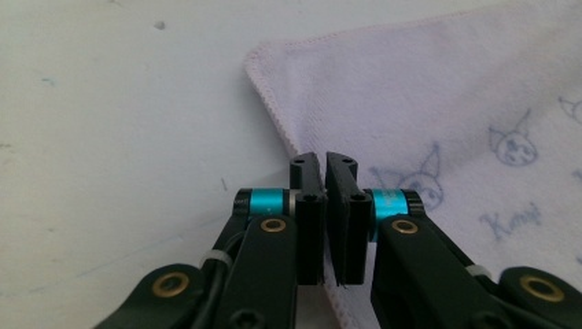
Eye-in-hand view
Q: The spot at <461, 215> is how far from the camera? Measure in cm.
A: Its depth is about 9.9 cm.
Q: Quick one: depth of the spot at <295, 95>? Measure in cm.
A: Its depth is about 12.9 cm.
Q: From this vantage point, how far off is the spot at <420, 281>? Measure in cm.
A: Close to 5.4 cm.
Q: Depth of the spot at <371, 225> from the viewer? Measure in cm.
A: Maybe 7.7 cm.
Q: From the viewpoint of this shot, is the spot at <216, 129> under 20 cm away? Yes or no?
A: Yes.
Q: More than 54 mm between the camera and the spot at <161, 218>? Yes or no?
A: Yes.
